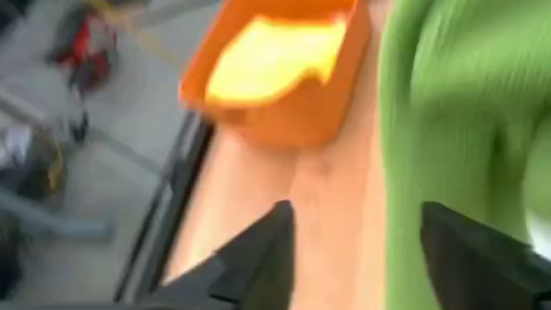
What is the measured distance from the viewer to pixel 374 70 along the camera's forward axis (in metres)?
0.524

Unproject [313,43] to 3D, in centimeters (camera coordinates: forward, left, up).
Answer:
(51.1, -5.1, 14.5)

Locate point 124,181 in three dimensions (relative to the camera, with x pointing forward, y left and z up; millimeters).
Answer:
(2507, 904, -160)

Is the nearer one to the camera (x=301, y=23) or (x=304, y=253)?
(x=304, y=253)

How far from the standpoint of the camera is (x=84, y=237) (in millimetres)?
2329

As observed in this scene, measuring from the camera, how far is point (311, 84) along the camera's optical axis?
1.339ft

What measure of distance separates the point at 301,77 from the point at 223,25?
0.219 m

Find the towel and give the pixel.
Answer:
(536,94)

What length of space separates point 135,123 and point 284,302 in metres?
2.920

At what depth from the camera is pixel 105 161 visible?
2.758 m

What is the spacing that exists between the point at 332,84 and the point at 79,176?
275.2 cm

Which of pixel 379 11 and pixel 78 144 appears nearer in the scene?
pixel 379 11

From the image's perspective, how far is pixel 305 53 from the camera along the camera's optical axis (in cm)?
50.3

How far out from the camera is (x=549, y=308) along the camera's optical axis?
0.051 meters

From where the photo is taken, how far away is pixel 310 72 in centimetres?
39.9

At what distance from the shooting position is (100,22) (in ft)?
12.604

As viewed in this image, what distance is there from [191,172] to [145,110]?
2438 mm
